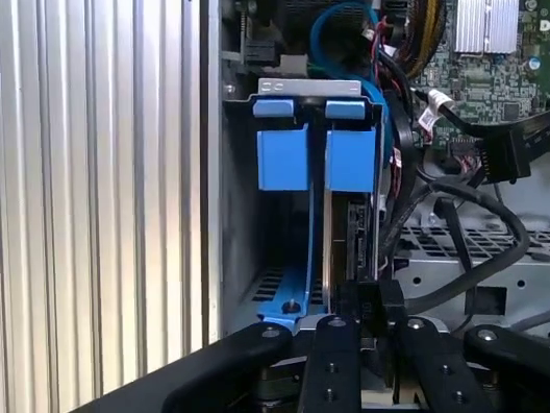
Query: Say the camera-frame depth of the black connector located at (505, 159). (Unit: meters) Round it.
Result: 0.12
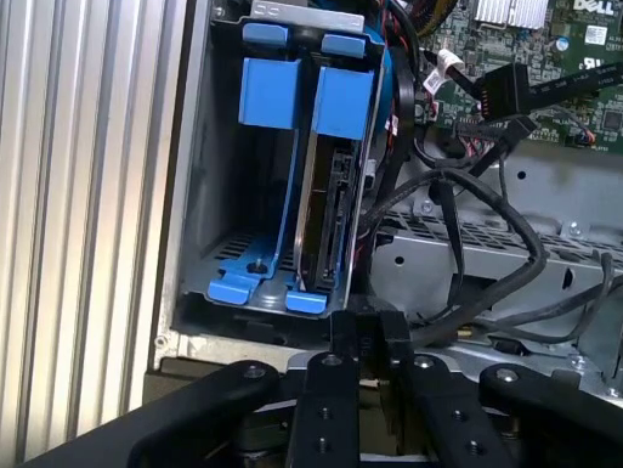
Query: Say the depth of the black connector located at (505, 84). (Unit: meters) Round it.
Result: 0.13
